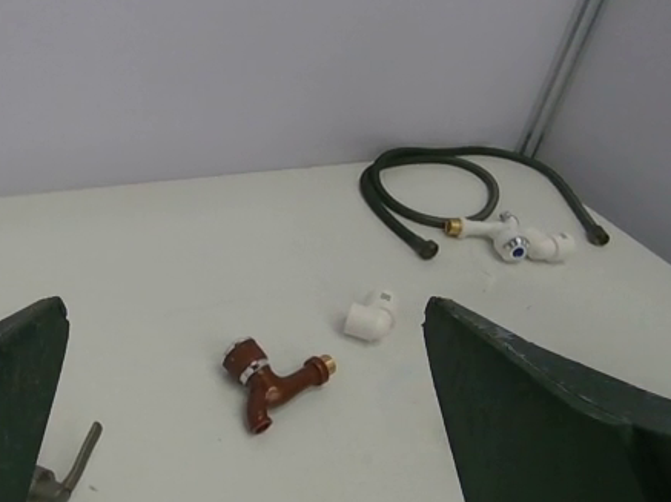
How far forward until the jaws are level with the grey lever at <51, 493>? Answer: 48 mm
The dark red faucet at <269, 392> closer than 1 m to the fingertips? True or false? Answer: True
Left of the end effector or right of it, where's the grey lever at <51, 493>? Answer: Left
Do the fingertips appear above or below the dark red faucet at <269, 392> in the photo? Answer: Above
